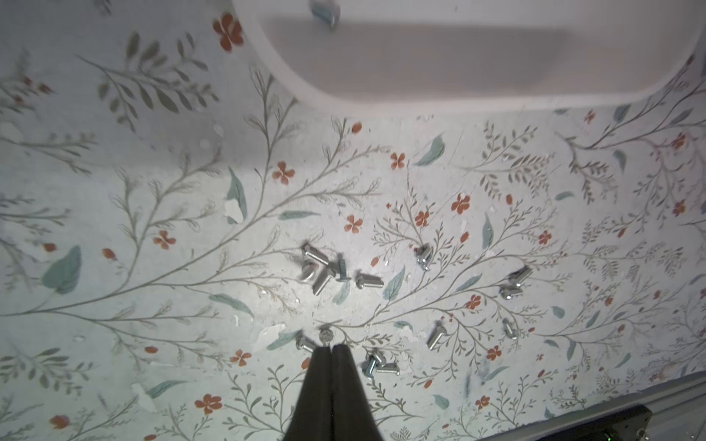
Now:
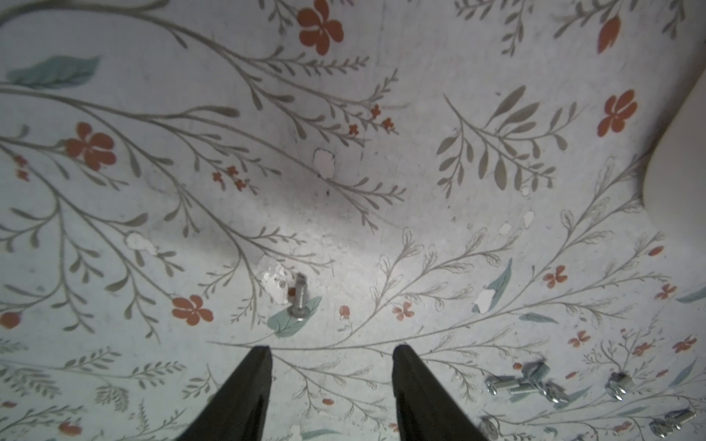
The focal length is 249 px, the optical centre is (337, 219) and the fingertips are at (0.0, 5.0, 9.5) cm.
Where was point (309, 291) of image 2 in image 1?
[65, 243]
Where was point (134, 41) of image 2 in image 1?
out of view
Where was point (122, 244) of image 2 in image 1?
out of view
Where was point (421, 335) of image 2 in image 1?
[197, 258]
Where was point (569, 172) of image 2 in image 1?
[225, 85]
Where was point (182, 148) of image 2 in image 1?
out of view
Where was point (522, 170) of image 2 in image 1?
[183, 93]
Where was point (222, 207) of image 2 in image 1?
out of view
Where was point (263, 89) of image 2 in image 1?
out of view
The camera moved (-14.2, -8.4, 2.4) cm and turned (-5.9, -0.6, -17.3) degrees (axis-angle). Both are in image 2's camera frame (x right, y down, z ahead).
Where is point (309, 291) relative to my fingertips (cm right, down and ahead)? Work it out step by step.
Same point in image 1: (65, 243)
Lens distortion: small
With the camera's turn undone = (65, 243) rotated by (5.9, 0.6, 17.3) degrees = (76, 136)
Disparity in x = 76 − 309 = -233 px
Pixels from centre = 76 − 337 = -261 px
Depth = (focal length × move right − pixels from centre × move ahead) ÷ disparity = (249 × (-14.2) − (-261) × 2.4) ÷ (-233) = (-3535.8 − (-626.4)) ÷ (-233) = -2909.4 ÷ (-233) = 12.5 cm
Right of the camera ≈ -1.4 cm
Down from the camera ≈ 3.4 cm
From the fingertips = (right, down, depth) − fingertips = (-1.4, 3.4, 12.5) − (0.0, 5.0, 9.5) = (-1.4, -1.6, 3.0) cm
Would the fingertips close on that exact spot? no
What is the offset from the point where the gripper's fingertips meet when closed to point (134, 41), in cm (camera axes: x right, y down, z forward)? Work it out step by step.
Same point in image 1: out of view, so can't triangulate
Depth by eye ≈ 7.7 cm
Right of the camera ≈ -6.3 cm
Down from the camera ≈ -5.2 cm
From the fingertips = (right, down, depth) − fingertips = (-6.3, -5.2, 7.7) − (0.0, 5.0, 9.5) = (-6.3, -10.2, -1.8) cm
Would the fingertips close on that exact spot? no
